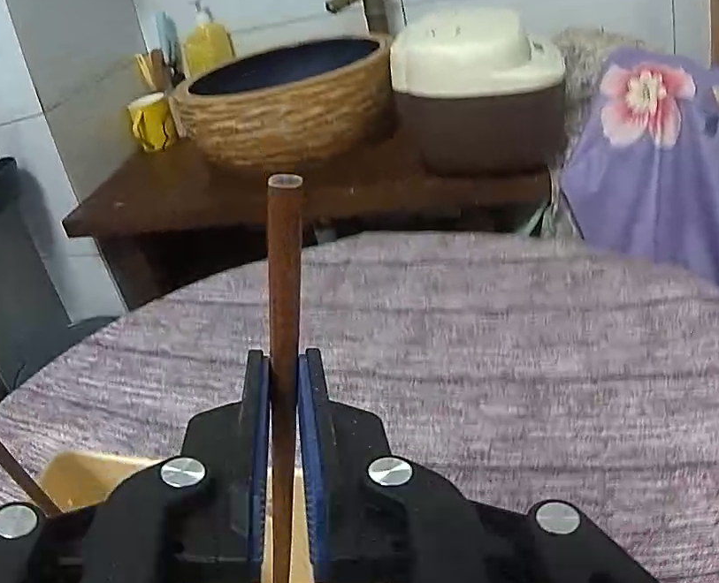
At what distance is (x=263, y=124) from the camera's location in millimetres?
731

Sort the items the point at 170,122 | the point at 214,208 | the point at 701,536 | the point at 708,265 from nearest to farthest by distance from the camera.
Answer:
the point at 701,536, the point at 708,265, the point at 214,208, the point at 170,122

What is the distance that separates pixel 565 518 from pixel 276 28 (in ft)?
3.79

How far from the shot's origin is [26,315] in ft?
3.12

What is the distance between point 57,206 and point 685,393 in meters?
1.01

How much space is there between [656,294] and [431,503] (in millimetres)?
454

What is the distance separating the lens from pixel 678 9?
35.29 inches

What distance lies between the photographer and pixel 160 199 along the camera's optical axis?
0.84 m

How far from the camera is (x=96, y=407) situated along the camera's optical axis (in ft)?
1.49

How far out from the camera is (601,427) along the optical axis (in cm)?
36.0

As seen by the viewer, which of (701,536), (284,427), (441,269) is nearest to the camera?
(284,427)

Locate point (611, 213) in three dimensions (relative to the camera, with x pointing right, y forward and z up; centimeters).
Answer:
(33.2, 65.2, 9.2)

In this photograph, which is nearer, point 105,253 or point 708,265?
point 708,265

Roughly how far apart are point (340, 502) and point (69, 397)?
48.4cm

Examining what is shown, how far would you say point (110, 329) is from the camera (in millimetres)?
552

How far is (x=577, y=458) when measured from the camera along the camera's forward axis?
346mm

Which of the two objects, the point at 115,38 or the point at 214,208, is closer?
the point at 214,208

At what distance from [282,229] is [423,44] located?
0.59m

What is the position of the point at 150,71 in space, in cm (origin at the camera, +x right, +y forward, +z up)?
(-45.3, 106.1, 48.1)

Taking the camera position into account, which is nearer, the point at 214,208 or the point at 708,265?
the point at 708,265

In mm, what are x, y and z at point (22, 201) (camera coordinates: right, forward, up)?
(-659, 910, 165)

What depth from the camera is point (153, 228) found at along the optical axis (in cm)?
81.7

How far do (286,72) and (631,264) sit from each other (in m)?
0.75
